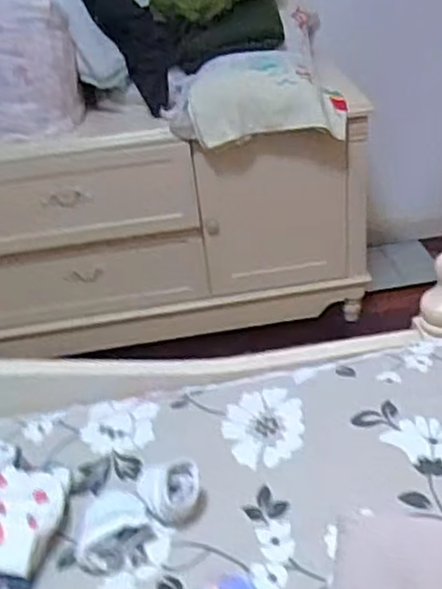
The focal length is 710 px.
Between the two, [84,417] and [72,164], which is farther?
[72,164]

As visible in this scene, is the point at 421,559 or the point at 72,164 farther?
the point at 72,164

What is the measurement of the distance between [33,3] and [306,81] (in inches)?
23.38

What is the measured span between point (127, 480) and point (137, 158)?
0.939 m

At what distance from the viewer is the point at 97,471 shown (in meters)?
0.911

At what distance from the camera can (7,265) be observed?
176.9 centimetres

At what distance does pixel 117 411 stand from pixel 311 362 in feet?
0.982

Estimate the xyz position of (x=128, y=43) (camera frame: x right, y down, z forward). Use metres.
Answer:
(-0.209, -0.571, 1.688)

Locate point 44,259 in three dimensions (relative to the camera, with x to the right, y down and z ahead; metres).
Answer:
(-0.432, -0.084, 1.775)

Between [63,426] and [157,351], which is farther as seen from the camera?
[157,351]

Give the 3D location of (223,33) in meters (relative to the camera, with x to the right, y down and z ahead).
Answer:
(0.009, -0.603, 1.709)

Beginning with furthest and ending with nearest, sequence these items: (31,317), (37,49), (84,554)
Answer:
(31,317) → (37,49) → (84,554)

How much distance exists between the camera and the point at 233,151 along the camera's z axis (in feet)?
5.444

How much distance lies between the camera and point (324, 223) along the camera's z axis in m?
1.840

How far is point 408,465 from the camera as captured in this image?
0.852 m

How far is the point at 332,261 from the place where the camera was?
74.78 inches

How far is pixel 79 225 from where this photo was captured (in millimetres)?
1737

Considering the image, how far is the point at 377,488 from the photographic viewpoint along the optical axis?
829 millimetres

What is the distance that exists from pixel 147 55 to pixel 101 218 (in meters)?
0.389

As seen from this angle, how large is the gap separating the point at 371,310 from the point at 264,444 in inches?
47.78

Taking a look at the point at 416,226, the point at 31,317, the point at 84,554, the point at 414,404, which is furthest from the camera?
the point at 416,226

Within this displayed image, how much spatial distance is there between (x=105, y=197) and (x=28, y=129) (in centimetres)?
22.2

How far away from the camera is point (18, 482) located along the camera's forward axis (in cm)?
86.7
